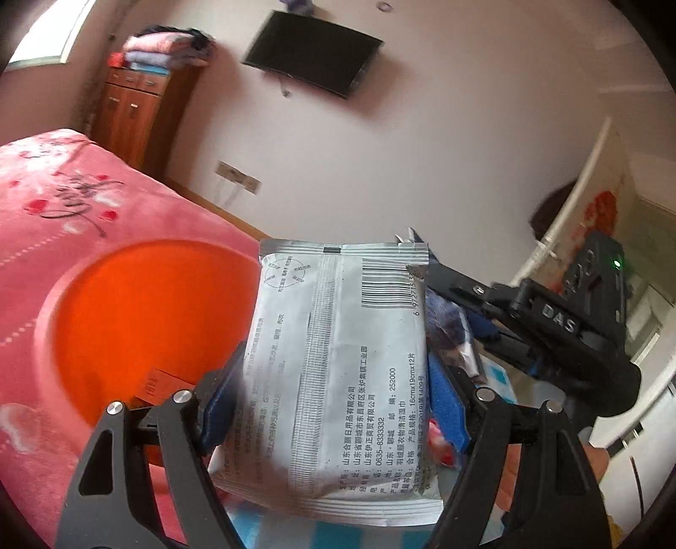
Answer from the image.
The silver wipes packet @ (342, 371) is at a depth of 9.6cm.
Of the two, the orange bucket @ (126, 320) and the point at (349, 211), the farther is the point at (349, 211).
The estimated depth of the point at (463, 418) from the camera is 6.4cm.
